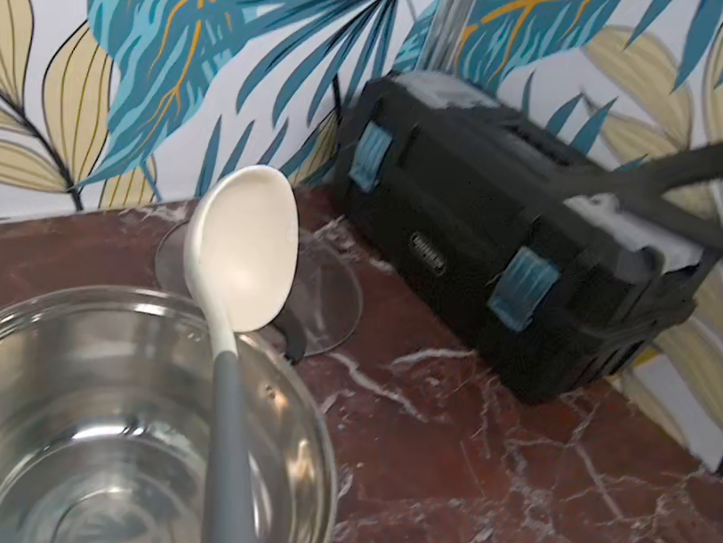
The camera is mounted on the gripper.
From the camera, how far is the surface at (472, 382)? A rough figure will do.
69 centimetres
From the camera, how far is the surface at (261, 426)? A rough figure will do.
43 centimetres
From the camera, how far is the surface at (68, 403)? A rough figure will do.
42 centimetres
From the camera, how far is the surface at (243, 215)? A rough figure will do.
29 centimetres
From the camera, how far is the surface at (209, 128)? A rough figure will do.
77 centimetres
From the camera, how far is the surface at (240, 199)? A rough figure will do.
28 centimetres
